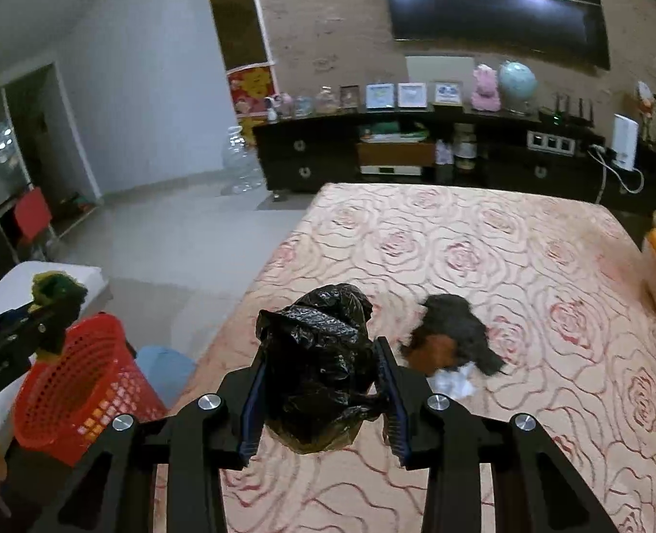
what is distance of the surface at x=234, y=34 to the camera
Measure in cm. It's about 139.8 centimeters away.
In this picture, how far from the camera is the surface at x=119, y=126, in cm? 212.5 centimeters or so.
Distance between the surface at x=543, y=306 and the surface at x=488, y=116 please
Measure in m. Approximately 1.051 meters.
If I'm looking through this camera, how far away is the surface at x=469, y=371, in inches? That's 9.6 inches.
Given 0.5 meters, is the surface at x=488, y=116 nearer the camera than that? no
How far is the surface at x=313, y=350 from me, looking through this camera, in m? Its depth is about 0.099 meters.
